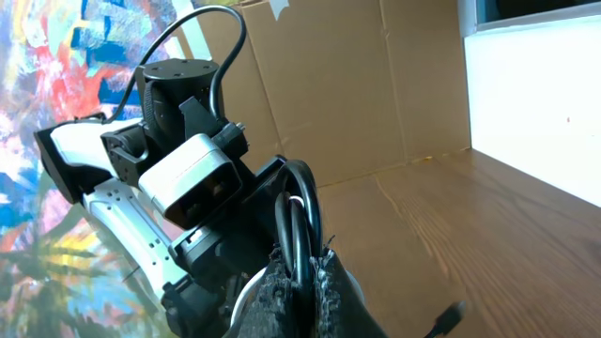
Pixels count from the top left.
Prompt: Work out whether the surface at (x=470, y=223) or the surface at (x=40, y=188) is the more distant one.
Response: The surface at (x=40, y=188).

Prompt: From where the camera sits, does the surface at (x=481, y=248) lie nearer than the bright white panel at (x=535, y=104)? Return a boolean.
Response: True

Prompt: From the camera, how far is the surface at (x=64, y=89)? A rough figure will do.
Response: 91 cm.

